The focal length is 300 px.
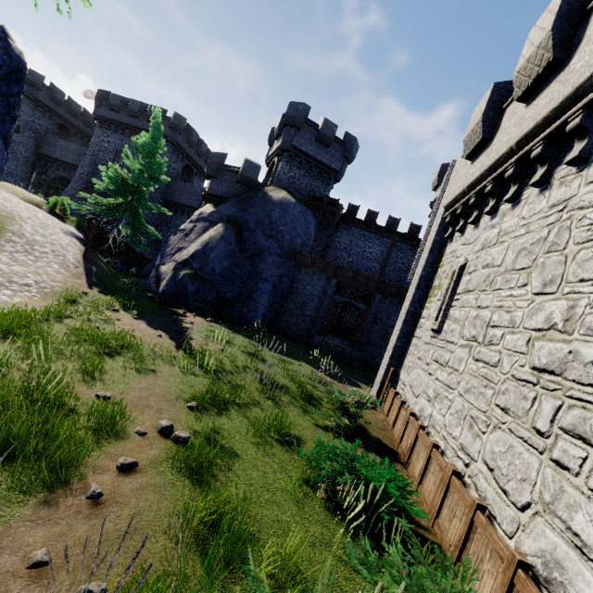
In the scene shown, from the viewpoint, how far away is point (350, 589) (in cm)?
365

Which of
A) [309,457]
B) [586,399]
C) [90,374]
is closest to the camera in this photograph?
[586,399]

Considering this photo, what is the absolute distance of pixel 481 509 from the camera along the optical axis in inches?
177

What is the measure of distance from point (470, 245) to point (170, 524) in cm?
989

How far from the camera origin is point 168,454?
485 cm

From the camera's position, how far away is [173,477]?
4.40 metres

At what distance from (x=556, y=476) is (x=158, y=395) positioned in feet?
22.8

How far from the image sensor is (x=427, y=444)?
6781 millimetres

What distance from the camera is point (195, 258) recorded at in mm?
18328

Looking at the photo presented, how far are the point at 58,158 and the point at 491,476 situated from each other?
52833mm

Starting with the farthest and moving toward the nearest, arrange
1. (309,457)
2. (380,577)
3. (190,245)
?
(190,245), (309,457), (380,577)

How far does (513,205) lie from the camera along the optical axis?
7.32 meters

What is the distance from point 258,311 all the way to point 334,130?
16736 mm

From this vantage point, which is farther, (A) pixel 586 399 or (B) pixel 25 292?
(B) pixel 25 292

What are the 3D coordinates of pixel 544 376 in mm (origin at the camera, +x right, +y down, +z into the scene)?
(3703, 1197, 4430)

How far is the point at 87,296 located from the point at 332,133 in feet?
70.8

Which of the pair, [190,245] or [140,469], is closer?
[140,469]

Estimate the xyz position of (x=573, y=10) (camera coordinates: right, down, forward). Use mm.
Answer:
(5819, -6014, 6238)

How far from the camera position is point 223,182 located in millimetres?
23922

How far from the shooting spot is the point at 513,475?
432cm

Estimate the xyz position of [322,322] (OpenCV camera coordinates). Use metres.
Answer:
(1.80, 1.80, 20.25)

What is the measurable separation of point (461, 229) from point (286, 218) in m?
13.2

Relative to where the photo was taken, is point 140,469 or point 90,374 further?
point 90,374
